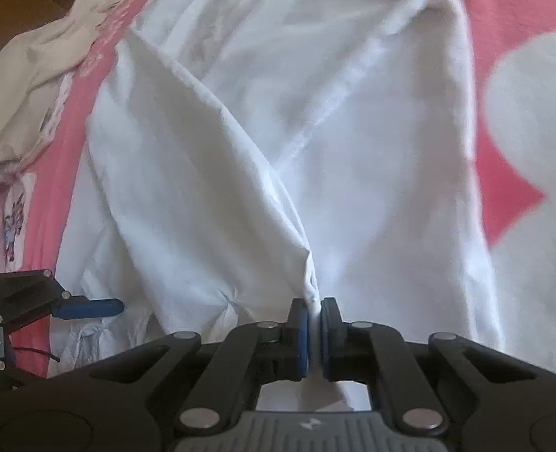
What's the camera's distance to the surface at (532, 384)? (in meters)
0.056
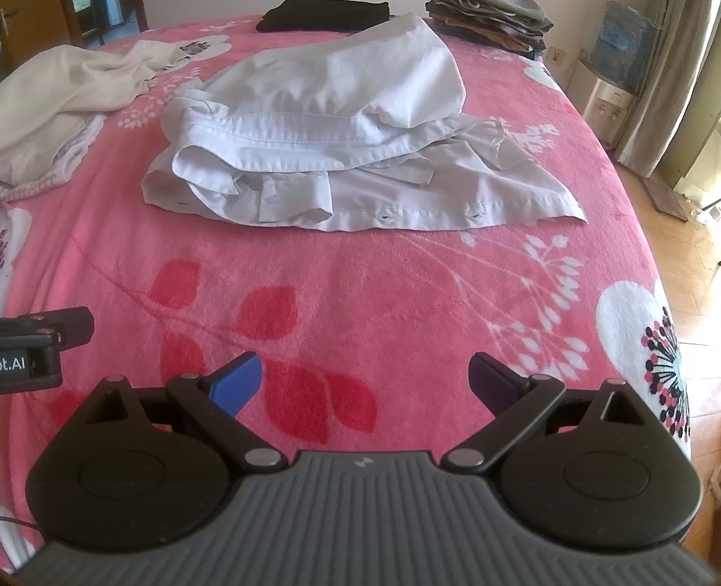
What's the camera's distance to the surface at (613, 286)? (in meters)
0.254
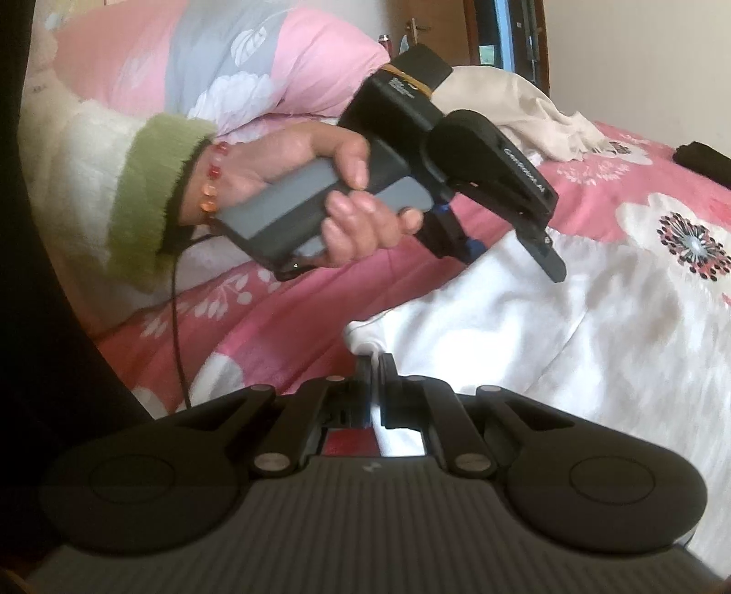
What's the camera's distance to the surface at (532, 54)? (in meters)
1.718
